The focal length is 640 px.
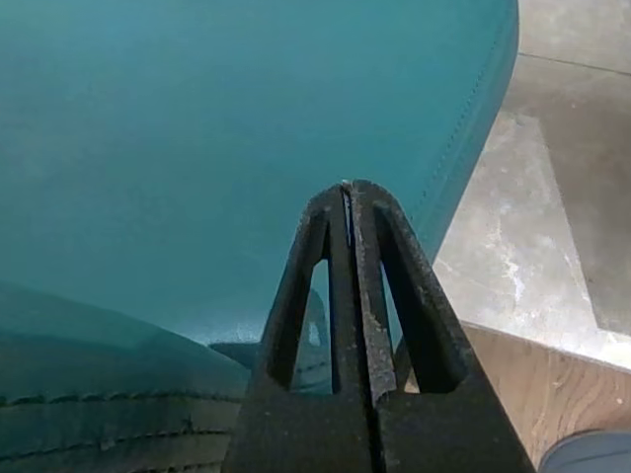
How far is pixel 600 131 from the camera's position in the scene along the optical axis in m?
1.105

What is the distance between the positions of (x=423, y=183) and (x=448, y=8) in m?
0.111

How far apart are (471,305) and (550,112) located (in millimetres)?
436

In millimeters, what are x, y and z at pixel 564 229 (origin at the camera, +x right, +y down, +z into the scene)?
(388, -12, 989)

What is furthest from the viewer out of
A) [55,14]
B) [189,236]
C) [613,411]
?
[613,411]

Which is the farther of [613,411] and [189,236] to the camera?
[613,411]

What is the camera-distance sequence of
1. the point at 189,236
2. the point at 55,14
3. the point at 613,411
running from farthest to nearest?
1. the point at 613,411
2. the point at 55,14
3. the point at 189,236

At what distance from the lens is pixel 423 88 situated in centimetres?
28.2

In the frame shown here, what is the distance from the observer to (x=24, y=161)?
0.884 ft

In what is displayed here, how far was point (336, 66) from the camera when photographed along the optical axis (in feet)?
0.954

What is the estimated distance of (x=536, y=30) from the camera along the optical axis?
1273 mm

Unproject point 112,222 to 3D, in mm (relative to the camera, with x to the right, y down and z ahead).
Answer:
(-80, -6, 249)

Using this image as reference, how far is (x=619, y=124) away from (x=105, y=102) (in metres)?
1.047

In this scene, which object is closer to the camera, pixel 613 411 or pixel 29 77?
pixel 29 77

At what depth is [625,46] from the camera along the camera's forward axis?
123.2cm

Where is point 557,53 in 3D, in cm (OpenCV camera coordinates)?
(47.3, -35.6, 123.1)

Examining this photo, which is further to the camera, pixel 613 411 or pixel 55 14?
pixel 613 411

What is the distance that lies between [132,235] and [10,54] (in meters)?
0.135

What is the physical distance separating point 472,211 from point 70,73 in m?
0.808

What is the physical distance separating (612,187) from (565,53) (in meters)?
0.338

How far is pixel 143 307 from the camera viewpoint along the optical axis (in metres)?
0.231

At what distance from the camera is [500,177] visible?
1.057 m

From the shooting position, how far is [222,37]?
30.6 centimetres
